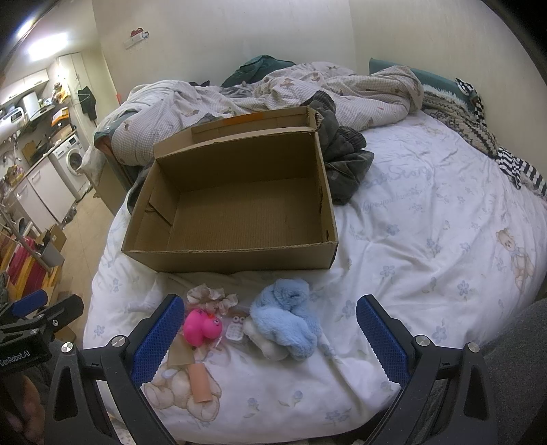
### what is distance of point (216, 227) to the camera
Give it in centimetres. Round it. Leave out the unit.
35

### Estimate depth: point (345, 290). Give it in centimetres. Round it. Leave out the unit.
25

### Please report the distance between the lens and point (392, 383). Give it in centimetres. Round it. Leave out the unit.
16

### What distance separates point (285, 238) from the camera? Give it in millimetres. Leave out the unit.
322

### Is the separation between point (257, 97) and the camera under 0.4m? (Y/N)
N

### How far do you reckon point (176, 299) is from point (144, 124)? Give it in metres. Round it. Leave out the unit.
0.67

